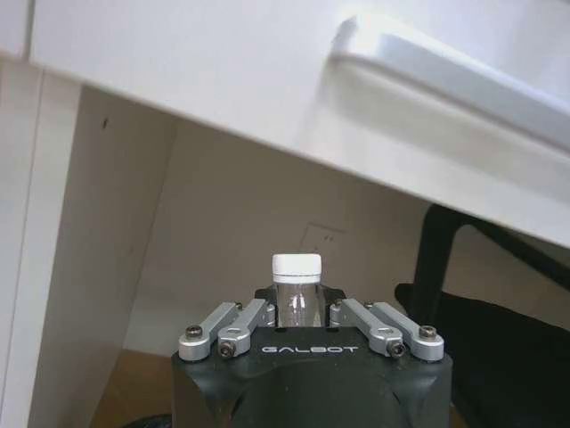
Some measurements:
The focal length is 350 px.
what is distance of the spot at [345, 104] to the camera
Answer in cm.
21.0 cm
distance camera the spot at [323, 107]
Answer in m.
0.208 m
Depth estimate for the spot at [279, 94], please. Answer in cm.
20.0 cm
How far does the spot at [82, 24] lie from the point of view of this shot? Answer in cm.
17.6 cm
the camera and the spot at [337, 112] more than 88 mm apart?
yes
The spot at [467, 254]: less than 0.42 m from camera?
no
